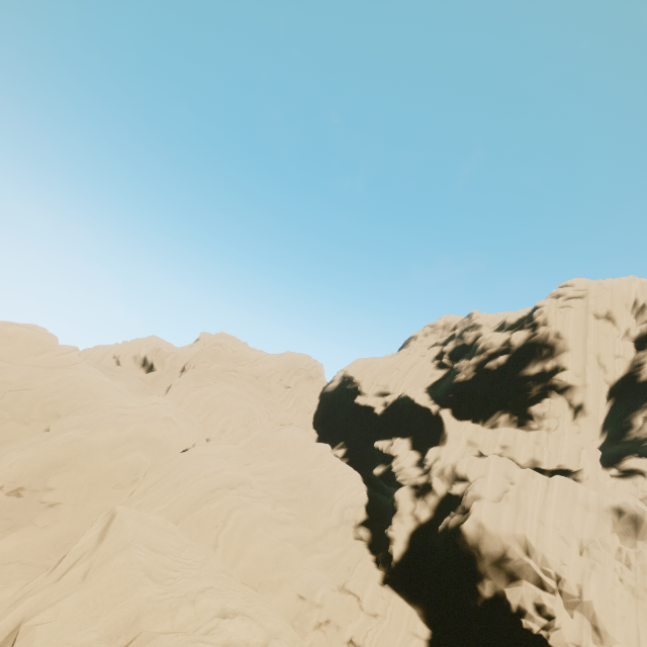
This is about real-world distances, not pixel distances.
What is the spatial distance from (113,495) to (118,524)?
2094 cm

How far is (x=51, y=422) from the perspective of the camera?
26.1 m

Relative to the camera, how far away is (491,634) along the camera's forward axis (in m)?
21.0

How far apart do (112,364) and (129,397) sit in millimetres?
15983

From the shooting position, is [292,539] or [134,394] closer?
[292,539]

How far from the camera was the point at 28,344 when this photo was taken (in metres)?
30.5

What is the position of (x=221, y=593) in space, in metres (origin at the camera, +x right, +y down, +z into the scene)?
(-2.04, 5.42, 6.49)

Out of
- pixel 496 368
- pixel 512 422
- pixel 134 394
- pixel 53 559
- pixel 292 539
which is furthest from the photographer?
pixel 134 394

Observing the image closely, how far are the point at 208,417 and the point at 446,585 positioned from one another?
1050 inches

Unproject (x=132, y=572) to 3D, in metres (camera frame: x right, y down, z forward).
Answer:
(-3.52, 4.60, 5.97)

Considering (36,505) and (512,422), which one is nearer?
(36,505)

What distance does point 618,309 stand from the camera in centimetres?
2914

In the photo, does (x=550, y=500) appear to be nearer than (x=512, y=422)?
Yes

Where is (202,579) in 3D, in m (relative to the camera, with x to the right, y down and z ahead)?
(-2.51, 5.32, 6.71)

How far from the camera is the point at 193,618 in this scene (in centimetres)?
530

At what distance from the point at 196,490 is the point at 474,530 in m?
19.7

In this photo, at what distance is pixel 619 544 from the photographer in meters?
20.7

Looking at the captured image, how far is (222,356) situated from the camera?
47.9 m

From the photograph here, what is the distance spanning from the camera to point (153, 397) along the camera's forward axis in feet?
107

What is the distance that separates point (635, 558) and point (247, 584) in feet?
82.2

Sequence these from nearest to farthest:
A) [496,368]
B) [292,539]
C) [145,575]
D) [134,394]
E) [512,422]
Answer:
[145,575], [292,539], [512,422], [496,368], [134,394]

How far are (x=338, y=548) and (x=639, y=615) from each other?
1981cm

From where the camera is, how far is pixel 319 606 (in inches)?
903
